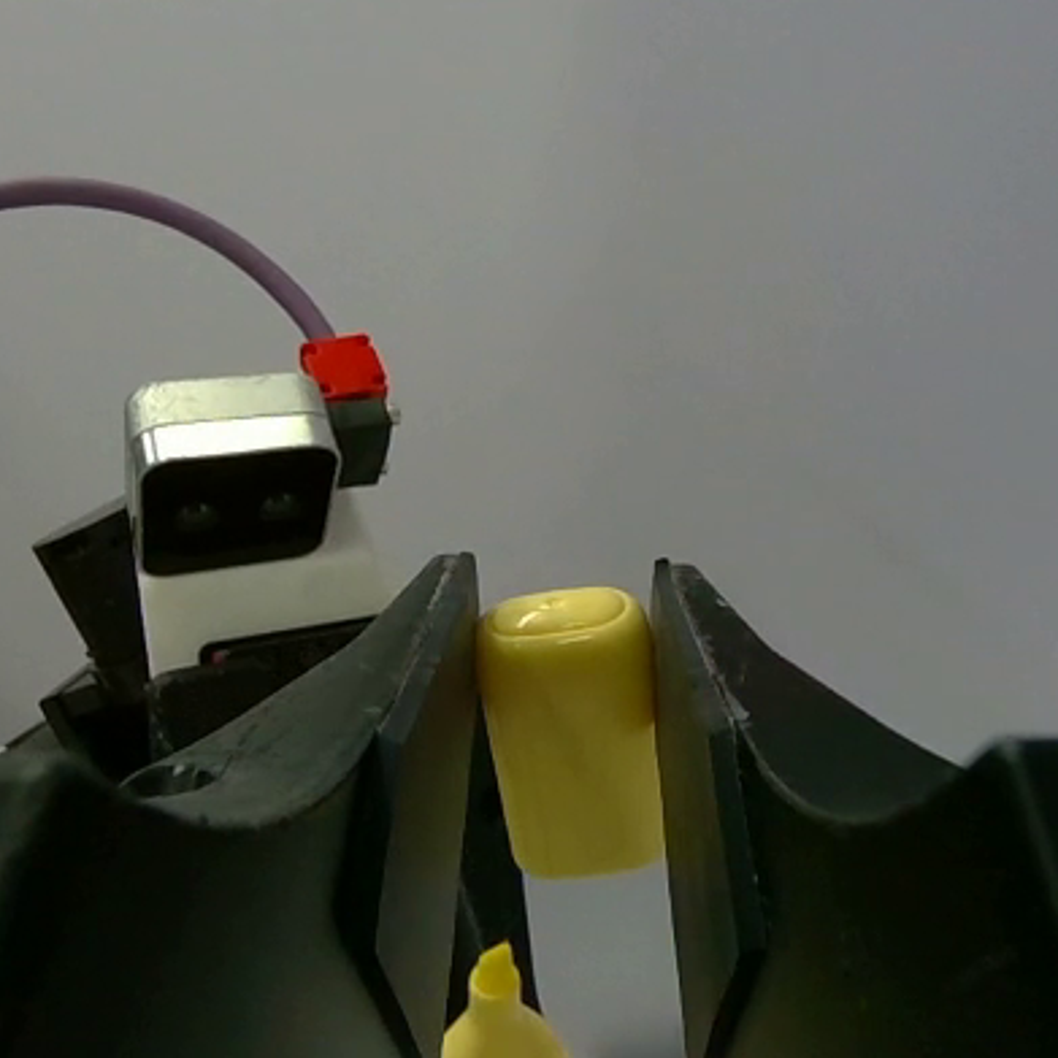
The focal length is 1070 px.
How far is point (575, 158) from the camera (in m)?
0.548
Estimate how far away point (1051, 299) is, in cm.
53.9
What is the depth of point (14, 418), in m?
0.625
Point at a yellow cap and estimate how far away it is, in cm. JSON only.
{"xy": [564, 658], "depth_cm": 13.7}
